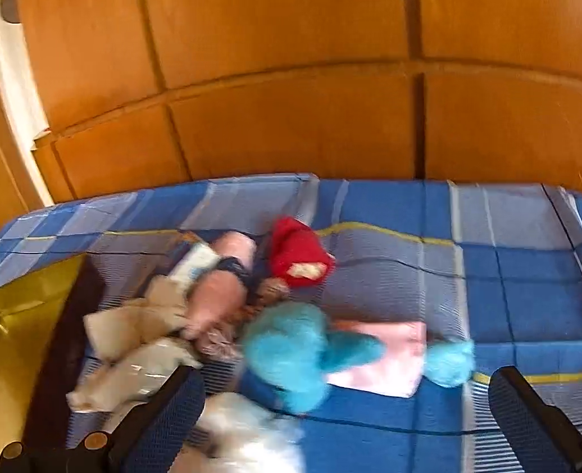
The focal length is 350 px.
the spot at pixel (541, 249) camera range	11.4 in
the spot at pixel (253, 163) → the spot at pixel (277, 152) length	1.9 in
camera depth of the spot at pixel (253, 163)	21.0 in
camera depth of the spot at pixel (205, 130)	20.6 in
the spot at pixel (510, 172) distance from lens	15.8 in
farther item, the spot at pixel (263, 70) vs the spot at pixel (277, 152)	The spot at pixel (277, 152)
